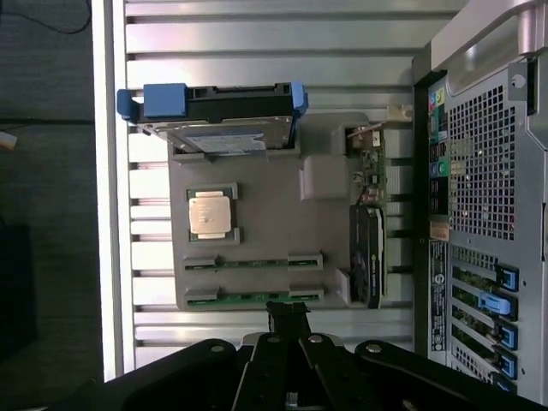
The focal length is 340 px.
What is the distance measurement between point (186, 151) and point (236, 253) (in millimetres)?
119

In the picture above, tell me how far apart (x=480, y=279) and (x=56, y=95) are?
1446 millimetres

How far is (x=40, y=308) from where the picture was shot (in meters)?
1.243

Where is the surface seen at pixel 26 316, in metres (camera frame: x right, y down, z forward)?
(-0.919, 0.399, 1.243)

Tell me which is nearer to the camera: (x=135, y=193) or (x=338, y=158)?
(x=338, y=158)

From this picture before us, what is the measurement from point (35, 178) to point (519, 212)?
1459 mm

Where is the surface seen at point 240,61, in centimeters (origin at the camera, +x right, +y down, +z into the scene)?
(-3.6, -16.3, 36.8)

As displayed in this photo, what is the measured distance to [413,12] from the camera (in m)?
0.366

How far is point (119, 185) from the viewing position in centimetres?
37.3

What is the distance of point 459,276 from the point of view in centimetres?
32.6

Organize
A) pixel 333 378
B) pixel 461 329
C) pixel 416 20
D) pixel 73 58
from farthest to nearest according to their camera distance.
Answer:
pixel 73 58 > pixel 416 20 > pixel 461 329 > pixel 333 378

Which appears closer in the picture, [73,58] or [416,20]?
[416,20]

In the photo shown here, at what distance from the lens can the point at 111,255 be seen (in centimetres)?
37.5

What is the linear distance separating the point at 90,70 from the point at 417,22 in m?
1.237

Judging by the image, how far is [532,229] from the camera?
0.696ft

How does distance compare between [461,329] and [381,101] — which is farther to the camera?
[381,101]

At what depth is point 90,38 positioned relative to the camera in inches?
48.38

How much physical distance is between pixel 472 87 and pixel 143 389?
12.23 inches

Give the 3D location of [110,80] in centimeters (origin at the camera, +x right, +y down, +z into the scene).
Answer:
(-18.1, -14.4, 37.1)

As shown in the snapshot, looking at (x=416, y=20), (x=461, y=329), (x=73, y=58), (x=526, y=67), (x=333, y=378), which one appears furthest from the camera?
(x=73, y=58)

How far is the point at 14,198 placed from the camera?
1235 mm

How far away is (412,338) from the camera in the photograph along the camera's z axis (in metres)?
0.374

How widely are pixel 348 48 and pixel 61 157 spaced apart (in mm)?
1223
